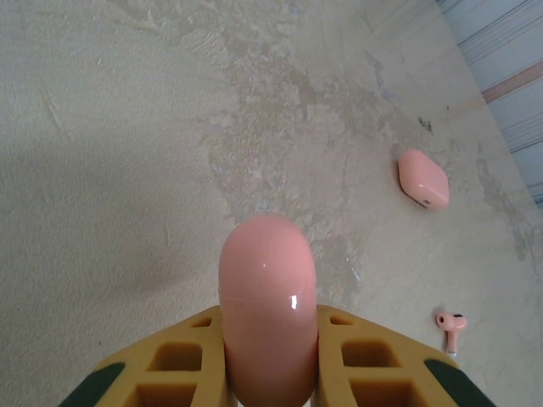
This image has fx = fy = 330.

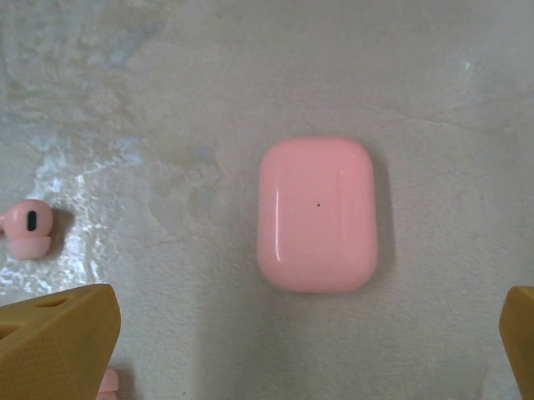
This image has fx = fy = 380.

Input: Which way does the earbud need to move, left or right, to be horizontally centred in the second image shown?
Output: right
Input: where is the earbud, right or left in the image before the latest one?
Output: right
